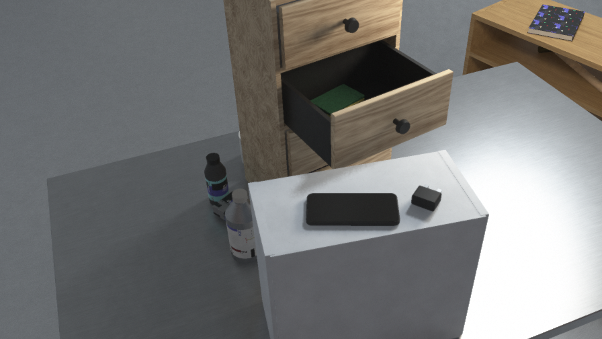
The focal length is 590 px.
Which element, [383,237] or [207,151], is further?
[207,151]

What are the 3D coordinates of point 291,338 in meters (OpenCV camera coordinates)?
(-0.015, 0.279, 0.979)

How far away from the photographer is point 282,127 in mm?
1158

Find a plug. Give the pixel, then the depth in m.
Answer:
[426, 198], 0.905 m

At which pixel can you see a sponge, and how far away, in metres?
[338,99], 1.172 metres

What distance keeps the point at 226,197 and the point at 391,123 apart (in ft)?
1.59

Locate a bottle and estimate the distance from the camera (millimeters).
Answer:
(240, 228), 1182 millimeters

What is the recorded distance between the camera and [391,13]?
113.5 cm

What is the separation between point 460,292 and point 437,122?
1.057ft

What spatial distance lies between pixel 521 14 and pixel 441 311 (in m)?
1.45

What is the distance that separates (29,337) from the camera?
6.597 ft

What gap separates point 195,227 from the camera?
1337mm

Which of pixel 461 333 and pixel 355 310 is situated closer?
pixel 355 310

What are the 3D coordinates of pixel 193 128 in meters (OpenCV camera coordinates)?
(-0.535, -0.205, 2.943)

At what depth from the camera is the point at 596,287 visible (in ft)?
3.82

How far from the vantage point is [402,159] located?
101.2 cm

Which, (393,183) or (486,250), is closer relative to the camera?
(393,183)

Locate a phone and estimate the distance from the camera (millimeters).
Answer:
[352,209], 907 millimeters

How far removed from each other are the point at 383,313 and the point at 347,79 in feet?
1.61

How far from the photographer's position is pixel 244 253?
122.8cm

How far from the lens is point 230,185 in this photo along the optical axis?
1446 millimetres
